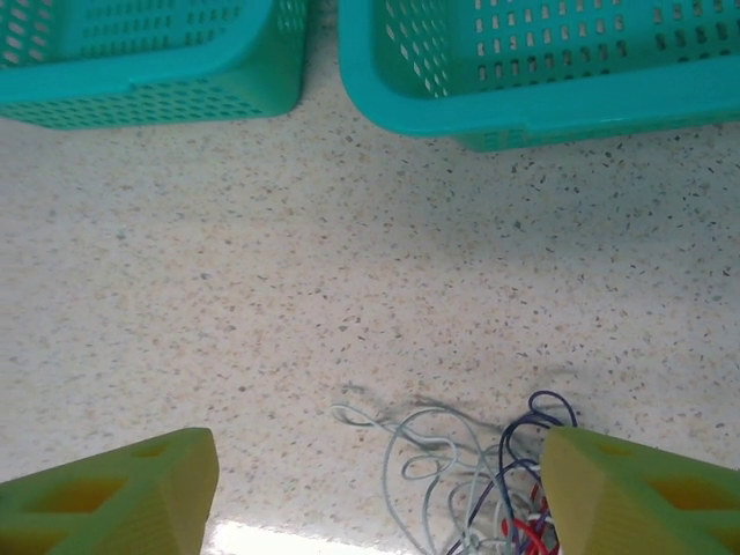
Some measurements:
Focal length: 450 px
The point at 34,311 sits 0.31m from the camera.
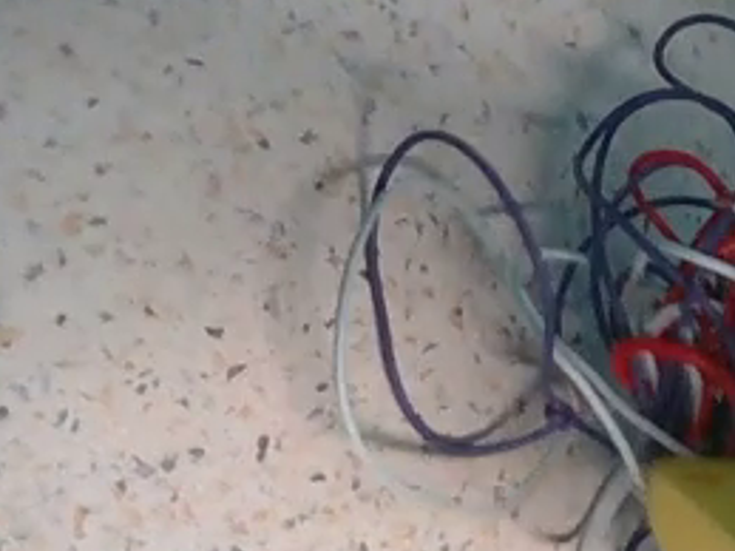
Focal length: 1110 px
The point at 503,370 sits 0.22m from the camera.
